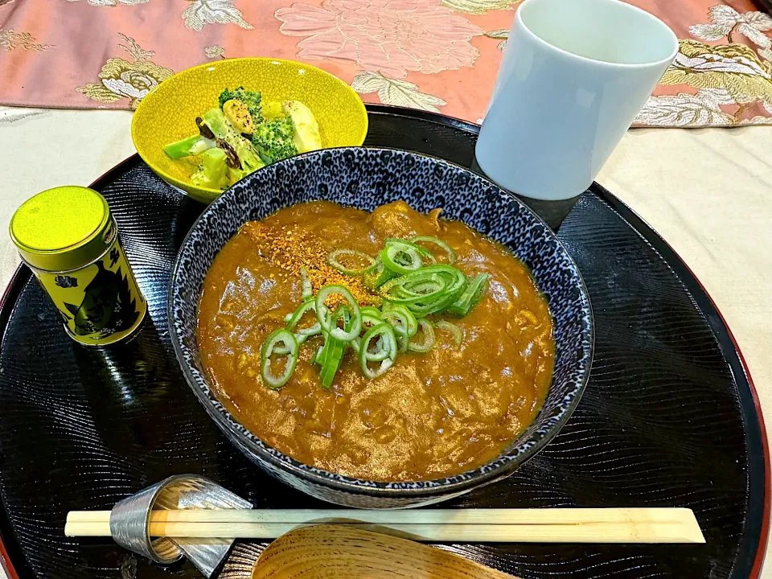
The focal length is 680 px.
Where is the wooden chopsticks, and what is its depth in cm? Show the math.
Location: (431, 523)
Endpoints: (69, 523), (701, 532)
Apparent span = √((701 - 69)² + (532 - 523)²) = 632 px
Physical span ≈ 22.1 cm
Distance from the camera = focal length × physical span / apparent span = 680 × 22.1 / 632 = 23.8 cm
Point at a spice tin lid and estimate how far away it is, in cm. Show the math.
Location: (63, 228)
Endpoints: (12, 239), (110, 218)
Apparent span = √((110 - 12)² + (239 - 218)²) = 100 px
Physical span ≈ 3.7 cm
Distance from the camera = focal length × physical span / apparent span = 680 × 3.7 / 100 = 25.2 cm
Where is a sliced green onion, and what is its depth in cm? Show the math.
Location: (426, 289)
Endpoints: (382, 296), (466, 282)
Apparent span = √((466 - 382)² + (296 - 282)²) = 85 px
Physical span ≈ 3.3 cm
Distance from the camera = focal length × physical span / apparent span = 680 × 3.3 / 85 = 26.4 cm
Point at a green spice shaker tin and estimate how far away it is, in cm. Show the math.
Location: (80, 263)
Endpoints: (43, 192), (121, 338)
Apparent span = √((121 - 43)² + (338 - 192)²) = 166 px
Physical span ≈ 6.3 cm
Distance from the camera = focal length × physical span / apparent span = 680 × 6.3 / 166 = 25.8 cm
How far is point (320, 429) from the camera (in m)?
0.238
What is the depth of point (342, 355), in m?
0.248
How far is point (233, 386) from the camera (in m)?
0.244
